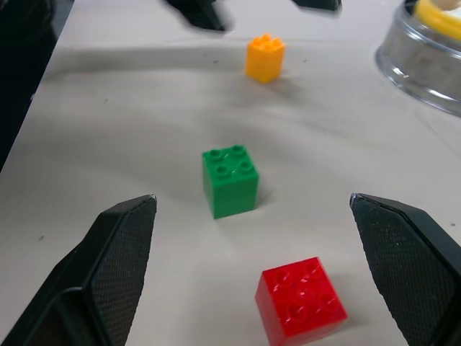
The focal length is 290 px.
Q1. Judging sizes from this photo as if everything were the same distance away, would you underestimate or overestimate the size of the orange-yellow cube at [264, 53] relative to the green cube at [231, 176]? Format: JSON
A1. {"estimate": "underestimate"}

Q2. If a sensor reports each object's distance from the lens in meters, which reading would be lower, the red cube at [300, 306] or the orange-yellow cube at [264, 53]? Format: JSON
A2. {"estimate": "the red cube"}

